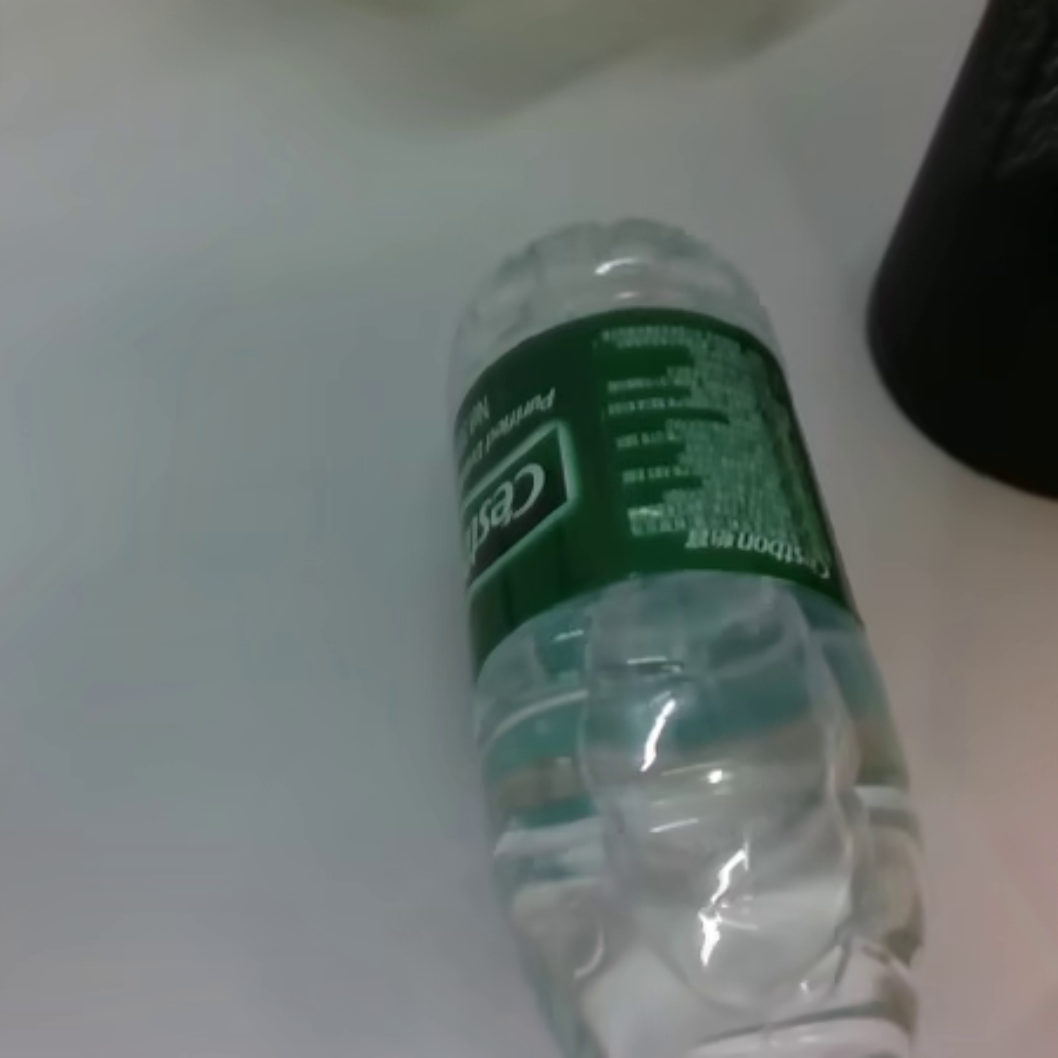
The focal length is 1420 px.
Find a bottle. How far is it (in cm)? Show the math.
Location: (704, 824)
Edges: (478, 677), (860, 625)
Apparent size = sqrt((860 - 478)^2 + (677 - 625)^2) = 386 px
Physical size: about 5.8 cm
Distance from the camera = focal length * physical size / apparent size = 1420 * 5.8 / 386 = 21.3 cm
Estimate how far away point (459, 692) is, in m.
0.26
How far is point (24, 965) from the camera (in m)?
0.24
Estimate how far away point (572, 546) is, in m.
0.22
